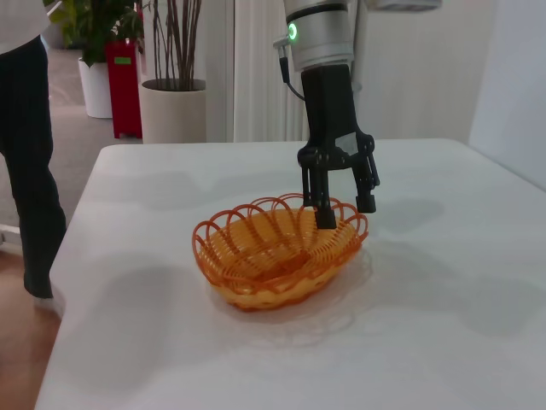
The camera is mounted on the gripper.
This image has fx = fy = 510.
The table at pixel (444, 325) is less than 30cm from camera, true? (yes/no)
No
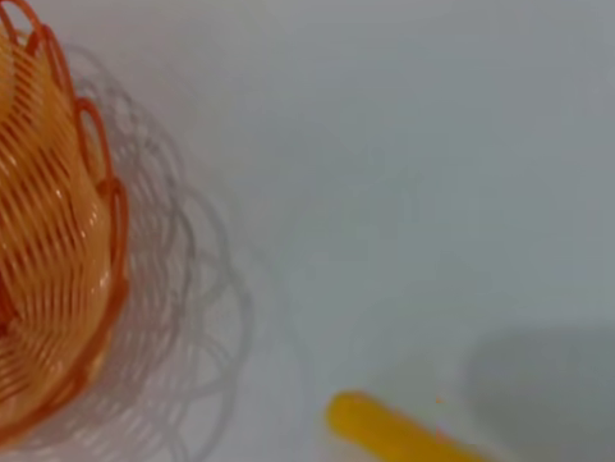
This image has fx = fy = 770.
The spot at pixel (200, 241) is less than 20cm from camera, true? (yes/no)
No
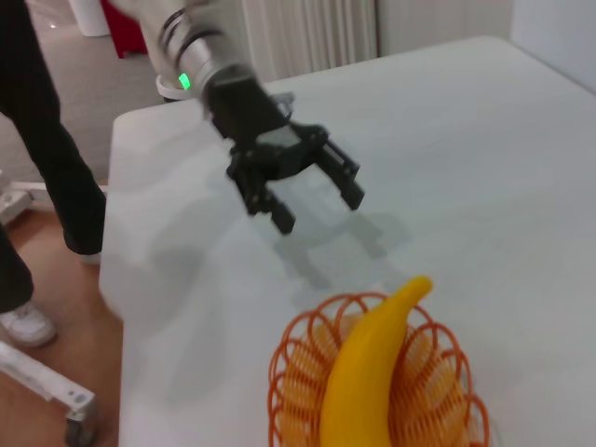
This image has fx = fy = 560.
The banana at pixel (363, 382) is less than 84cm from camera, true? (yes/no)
Yes
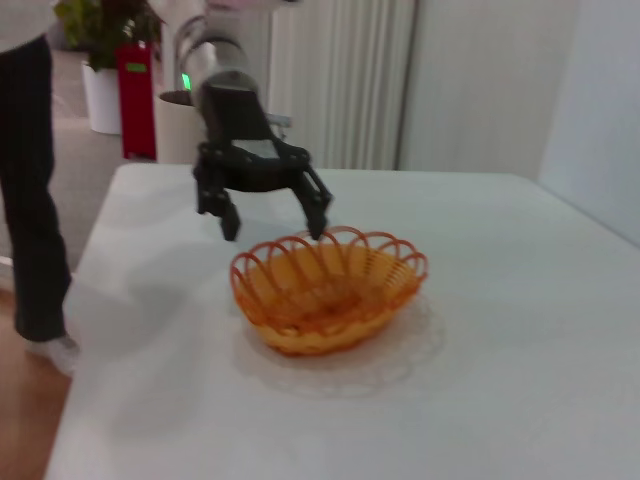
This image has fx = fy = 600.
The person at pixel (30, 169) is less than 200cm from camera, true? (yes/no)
Yes
